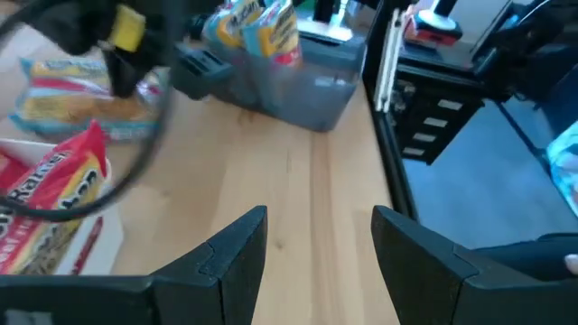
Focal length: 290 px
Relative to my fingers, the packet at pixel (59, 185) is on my left.
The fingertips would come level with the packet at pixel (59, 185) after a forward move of 4.2 centimeters.
